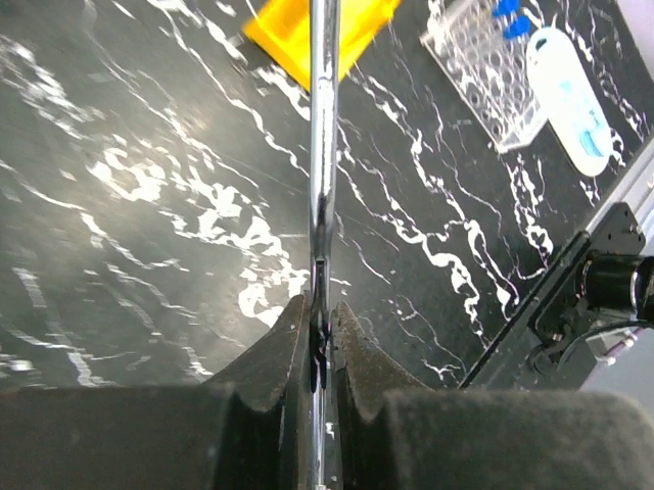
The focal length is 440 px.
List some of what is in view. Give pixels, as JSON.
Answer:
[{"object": "metal forceps", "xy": [322, 153]}]

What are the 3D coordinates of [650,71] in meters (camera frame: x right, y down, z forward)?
(0.397, -0.212, 0.537)

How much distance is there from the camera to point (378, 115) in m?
0.375

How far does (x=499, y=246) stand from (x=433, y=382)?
148 mm

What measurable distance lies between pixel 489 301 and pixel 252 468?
42.3cm

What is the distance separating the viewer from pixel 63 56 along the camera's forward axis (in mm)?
278

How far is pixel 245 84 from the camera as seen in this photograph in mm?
327

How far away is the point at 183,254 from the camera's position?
311 millimetres

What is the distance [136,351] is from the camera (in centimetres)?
30.0

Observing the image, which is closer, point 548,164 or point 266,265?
point 266,265

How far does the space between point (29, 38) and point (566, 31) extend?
492mm

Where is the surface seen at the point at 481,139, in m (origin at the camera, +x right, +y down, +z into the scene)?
(0.149, -0.101, 0.423)

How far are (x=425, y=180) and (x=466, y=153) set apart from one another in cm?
5.5

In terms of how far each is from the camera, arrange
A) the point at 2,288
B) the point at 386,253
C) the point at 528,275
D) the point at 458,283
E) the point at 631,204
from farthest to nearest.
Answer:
the point at 631,204, the point at 528,275, the point at 458,283, the point at 386,253, the point at 2,288

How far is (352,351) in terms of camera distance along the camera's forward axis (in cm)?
9.3

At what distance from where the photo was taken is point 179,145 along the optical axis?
30.9cm

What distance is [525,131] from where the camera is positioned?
43.9cm

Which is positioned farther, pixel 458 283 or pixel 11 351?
pixel 458 283
